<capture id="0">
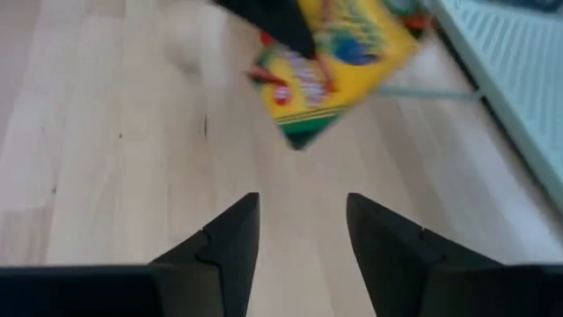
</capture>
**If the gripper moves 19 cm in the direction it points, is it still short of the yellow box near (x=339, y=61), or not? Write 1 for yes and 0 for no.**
0

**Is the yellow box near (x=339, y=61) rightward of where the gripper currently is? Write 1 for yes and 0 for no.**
1

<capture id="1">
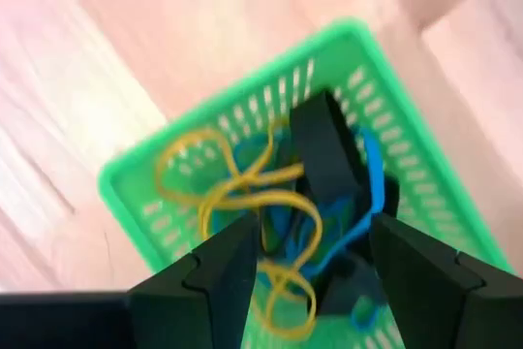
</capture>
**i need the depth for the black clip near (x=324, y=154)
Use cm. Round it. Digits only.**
13

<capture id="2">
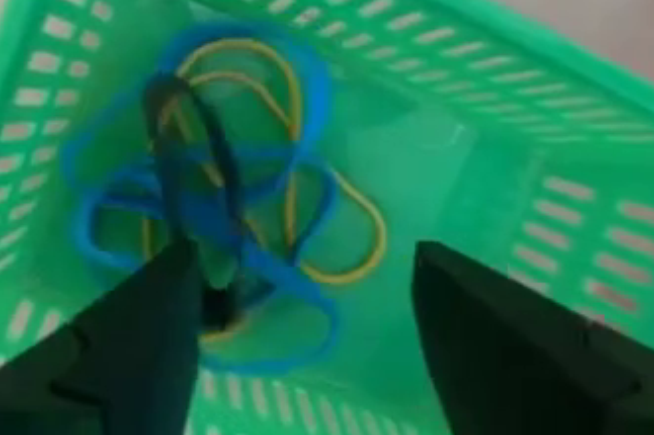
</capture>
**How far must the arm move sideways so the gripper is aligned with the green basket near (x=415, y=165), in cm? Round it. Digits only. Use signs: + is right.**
3

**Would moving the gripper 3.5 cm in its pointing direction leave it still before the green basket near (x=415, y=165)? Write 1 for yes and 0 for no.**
1

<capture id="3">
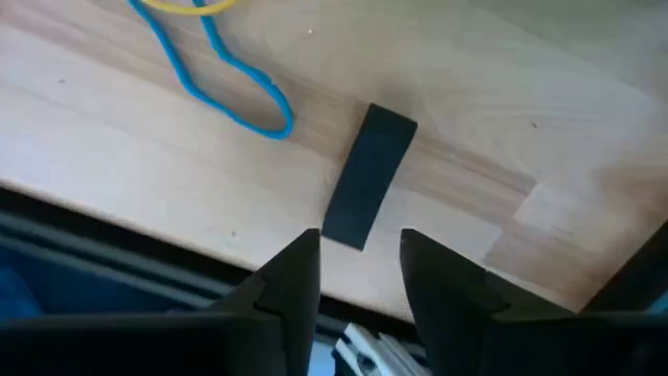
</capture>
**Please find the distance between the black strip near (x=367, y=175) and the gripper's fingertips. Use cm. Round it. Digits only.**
3

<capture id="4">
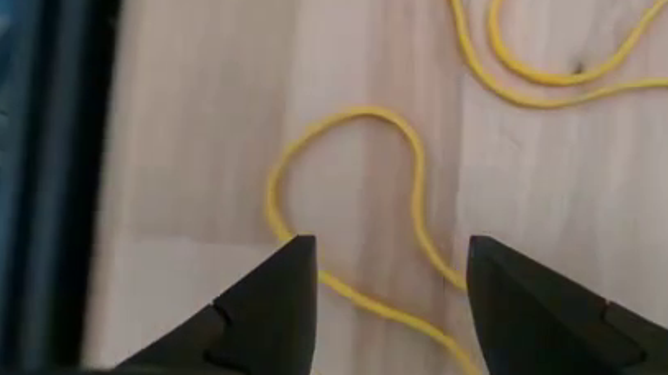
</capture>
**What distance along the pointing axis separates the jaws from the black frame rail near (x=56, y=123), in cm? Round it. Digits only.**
4

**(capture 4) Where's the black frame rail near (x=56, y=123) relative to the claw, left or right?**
left

